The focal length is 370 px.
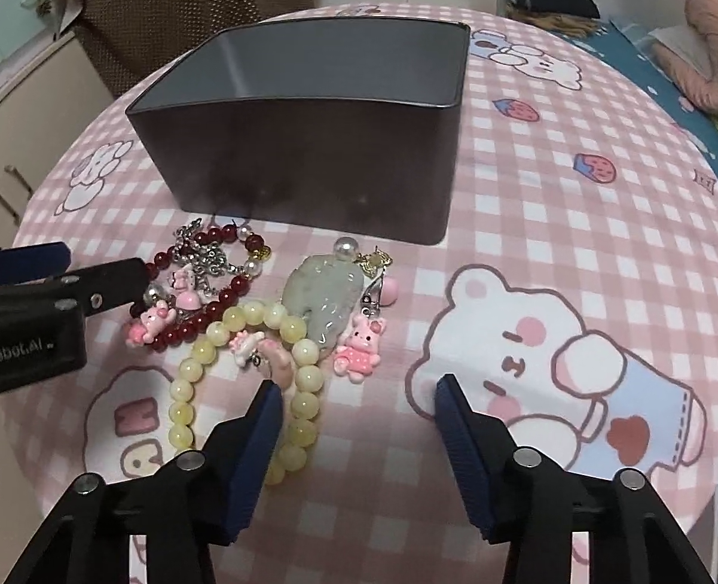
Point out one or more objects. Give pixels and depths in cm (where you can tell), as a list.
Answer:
- pink bunny charm [359, 348]: 13.4 cm
- pale green pendant [321, 296]: 14.5 cm
- grey metal tin [314, 154]: 13.2 cm
- yellow bead bracelet [182, 398]

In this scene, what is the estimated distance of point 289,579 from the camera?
94mm

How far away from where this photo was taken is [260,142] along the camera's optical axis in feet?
0.433

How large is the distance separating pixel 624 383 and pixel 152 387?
7.61 inches

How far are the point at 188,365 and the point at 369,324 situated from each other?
74 mm

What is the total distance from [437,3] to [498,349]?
5.319 ft

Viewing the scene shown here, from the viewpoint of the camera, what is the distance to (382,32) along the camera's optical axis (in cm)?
15.9

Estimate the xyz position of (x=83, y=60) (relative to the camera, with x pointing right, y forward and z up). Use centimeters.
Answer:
(-71.2, 61.7, 61.0)

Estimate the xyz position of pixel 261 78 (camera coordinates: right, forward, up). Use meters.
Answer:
(-0.062, 0.203, 0.137)

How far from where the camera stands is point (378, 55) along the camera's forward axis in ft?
0.567

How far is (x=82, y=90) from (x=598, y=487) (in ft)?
3.659

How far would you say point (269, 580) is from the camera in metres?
0.094

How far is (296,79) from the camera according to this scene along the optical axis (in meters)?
0.200

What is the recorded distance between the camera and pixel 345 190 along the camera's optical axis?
14.4cm

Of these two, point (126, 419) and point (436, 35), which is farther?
point (436, 35)

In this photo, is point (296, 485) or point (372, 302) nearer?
point (296, 485)

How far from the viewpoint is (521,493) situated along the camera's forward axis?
2.58 inches
